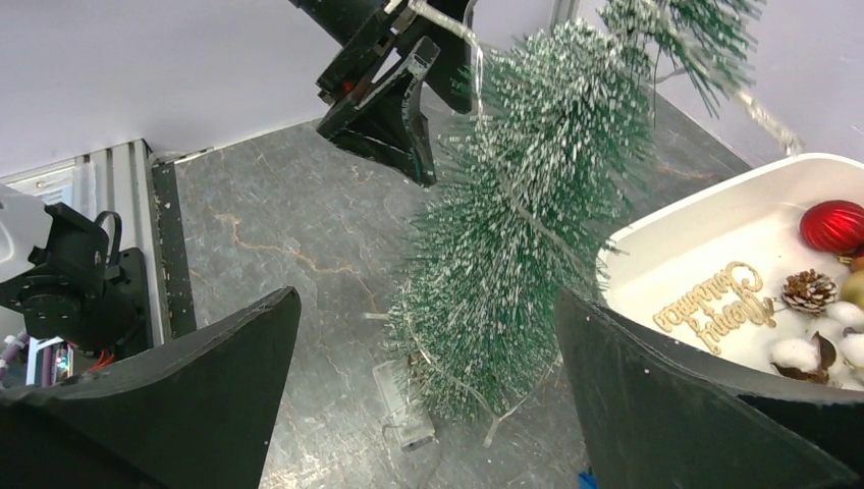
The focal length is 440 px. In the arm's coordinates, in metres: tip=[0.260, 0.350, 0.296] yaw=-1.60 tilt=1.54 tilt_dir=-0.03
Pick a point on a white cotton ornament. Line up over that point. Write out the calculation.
White cotton ornament: at (793, 350)
Where the gripper would land: (432, 469)
Gap right in the picture ≈ 0.328 m
Gap up in the picture ≈ 0.088 m
Picture right, in the arm's axes = (cos(yaw), sin(yaw)) = (cos(-1.60), sin(-1.60)) = (-0.029, -1.000)
Picture up, in the arm's axes = (-sin(yaw), cos(yaw)) = (1.000, -0.029)
Move = gap right × picture right + gap up × picture up = 0.328 × (-0.029, -1.000) + 0.088 × (1.000, -0.029) = (0.078, -0.331) m
New position = tip + move = (0.260, 0.350) + (0.078, -0.331) = (0.338, 0.019) m
Length of the move = √(0.078² + (-0.331)²) = 0.340 m
Lined up before moving (within 0.02 m)? 0.340 ≥ 0.02, so no
